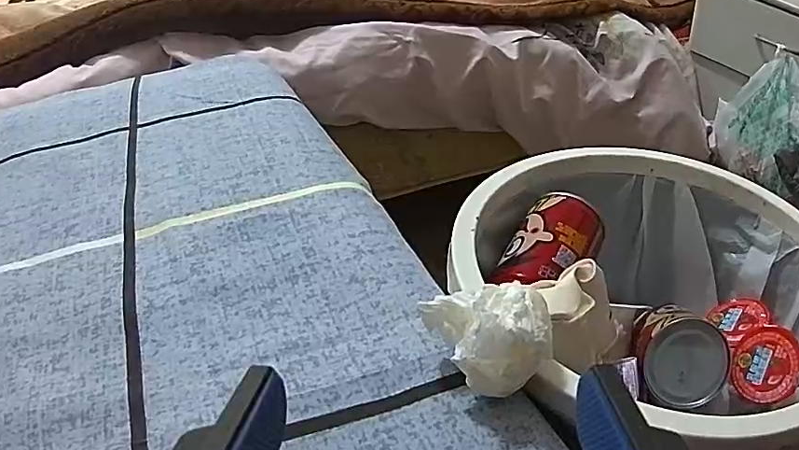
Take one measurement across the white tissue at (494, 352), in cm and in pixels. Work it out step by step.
Physical size: about 4.0 cm
Opposite edges: (478, 289), (506, 395)
Size in the image = sqrt((506 - 478)^2 + (395 - 289)^2) = 110 px
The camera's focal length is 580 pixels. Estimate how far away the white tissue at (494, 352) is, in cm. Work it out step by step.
Distance = focal length * physical size / size in the image = 580 * 4.0 / 110 = 21.1 cm
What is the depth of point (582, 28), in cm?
89.7
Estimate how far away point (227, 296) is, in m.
0.250
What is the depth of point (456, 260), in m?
0.277
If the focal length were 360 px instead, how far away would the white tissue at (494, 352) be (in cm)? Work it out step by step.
Distance = focal length * physical size / size in the image = 360 * 4.0 / 110 = 13.1 cm
